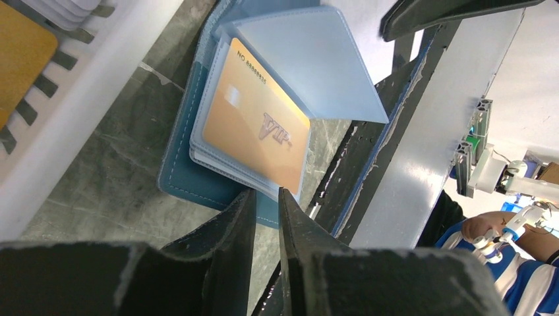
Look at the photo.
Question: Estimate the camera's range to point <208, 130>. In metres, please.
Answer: Around 0.119 m

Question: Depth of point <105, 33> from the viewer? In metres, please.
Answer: Around 0.076 m

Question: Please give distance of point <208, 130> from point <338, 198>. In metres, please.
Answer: Around 0.209 m

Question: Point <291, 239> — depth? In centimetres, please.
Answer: Around 8.1 cm

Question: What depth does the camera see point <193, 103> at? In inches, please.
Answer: Around 4.6 in

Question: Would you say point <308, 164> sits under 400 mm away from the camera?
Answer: Yes

